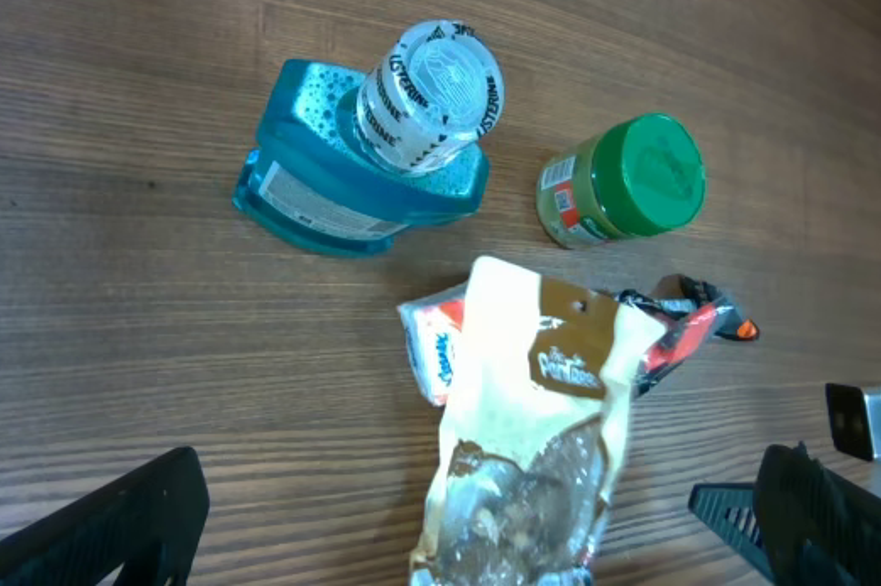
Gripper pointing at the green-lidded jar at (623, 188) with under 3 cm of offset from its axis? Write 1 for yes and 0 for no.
0

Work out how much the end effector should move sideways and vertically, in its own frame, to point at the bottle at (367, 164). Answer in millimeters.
Left: 33 mm; up: 33 mm.

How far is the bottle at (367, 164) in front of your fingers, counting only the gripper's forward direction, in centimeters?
8.9 cm.

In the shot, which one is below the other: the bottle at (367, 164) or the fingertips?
The fingertips.

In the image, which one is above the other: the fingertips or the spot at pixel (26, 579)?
The fingertips.

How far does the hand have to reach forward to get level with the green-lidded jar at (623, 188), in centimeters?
21.1 cm.

